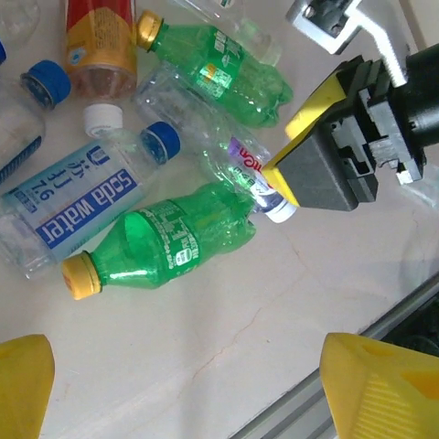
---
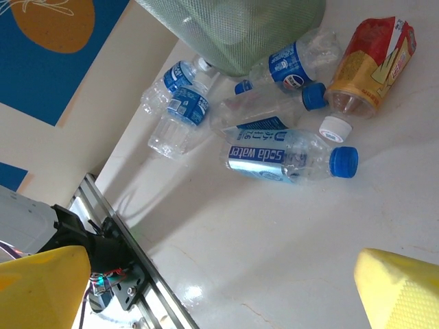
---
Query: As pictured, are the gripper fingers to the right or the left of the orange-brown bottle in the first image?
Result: Right.
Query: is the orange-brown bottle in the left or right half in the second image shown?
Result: Right.
